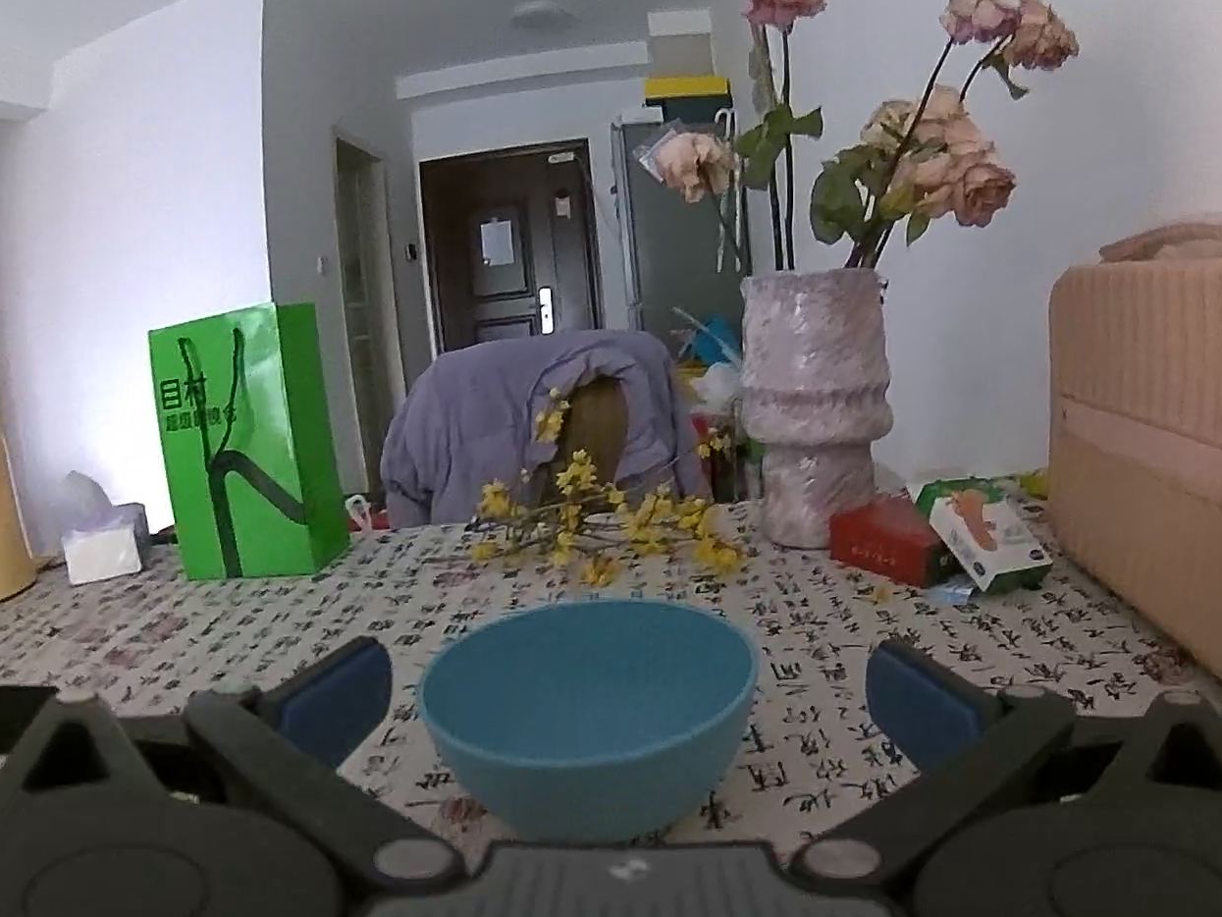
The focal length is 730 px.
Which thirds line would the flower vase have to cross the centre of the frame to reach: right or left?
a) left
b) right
a
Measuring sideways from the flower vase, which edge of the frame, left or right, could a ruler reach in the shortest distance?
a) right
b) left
a
